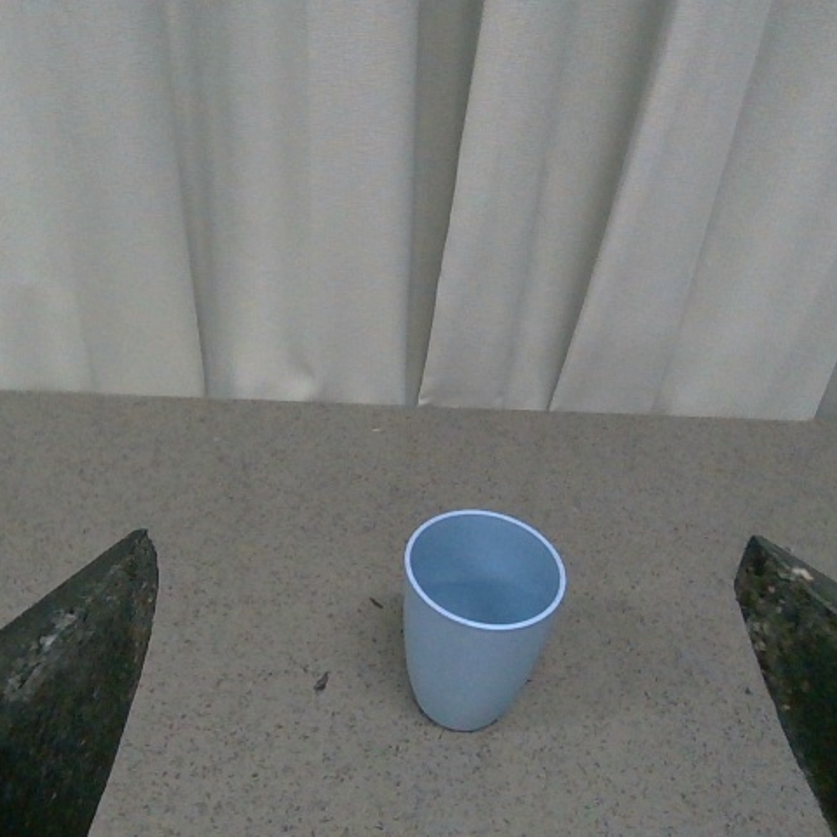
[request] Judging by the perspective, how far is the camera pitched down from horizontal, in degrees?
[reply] 32 deg
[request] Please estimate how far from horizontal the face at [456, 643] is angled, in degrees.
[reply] 83 deg
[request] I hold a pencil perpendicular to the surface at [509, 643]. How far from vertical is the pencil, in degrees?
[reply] 83 deg
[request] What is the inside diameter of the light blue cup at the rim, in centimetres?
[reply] 7.4 cm
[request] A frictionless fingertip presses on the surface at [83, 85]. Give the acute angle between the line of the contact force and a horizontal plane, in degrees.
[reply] 2 deg
